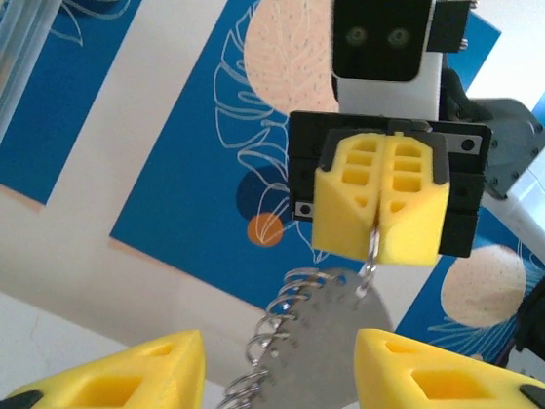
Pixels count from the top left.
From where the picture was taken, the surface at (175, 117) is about 24.3 inches away.
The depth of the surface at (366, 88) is 7.7 inches.
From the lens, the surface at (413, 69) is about 6.9 inches away.
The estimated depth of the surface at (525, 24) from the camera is 25.0 inches.
